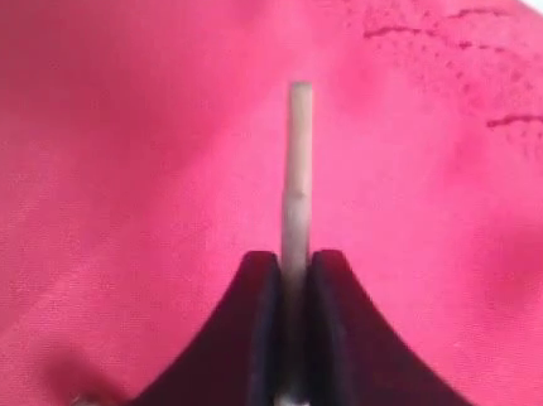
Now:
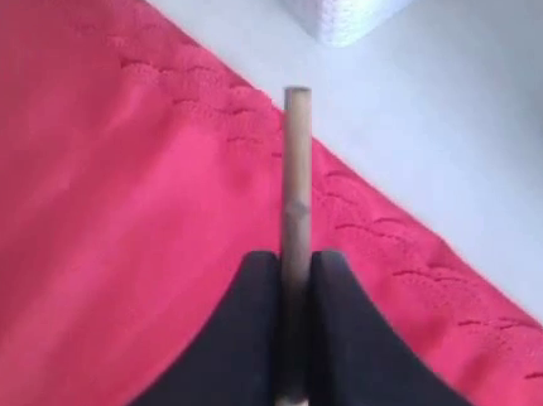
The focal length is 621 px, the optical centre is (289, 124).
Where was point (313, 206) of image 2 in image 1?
out of view
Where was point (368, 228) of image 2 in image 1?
[435, 33]
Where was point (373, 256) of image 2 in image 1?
[446, 90]
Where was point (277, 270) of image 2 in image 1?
on the gripper
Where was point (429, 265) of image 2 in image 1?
out of view
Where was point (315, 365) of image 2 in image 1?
on the gripper
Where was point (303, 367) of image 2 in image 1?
on the gripper
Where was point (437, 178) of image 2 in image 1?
out of view
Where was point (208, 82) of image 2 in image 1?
out of view
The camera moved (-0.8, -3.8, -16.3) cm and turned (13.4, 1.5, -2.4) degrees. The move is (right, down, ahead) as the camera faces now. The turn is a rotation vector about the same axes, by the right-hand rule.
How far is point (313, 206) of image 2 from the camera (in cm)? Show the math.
In image 1: out of view, so can't triangulate
Depth ≈ 31.8 cm
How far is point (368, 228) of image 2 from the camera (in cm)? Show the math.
In image 1: (435, 33)
Lens distortion: small
With the camera's turn undone = (435, 33) rotated by (-13.4, -1.5, 2.4) degrees = (418, 185)
Shift in x = 418 - 368 = 50 px
Pixels from centre = 418 - 289 = 129 px
Depth = (focal length * move right - pixels from centre * move ahead) / shift = (621 * (-0.8) - 129 * (-16.3)) / 50 = (-496.8 - (-2102.7)) / 50 = 1605.9 / 50 = 32.1 cm
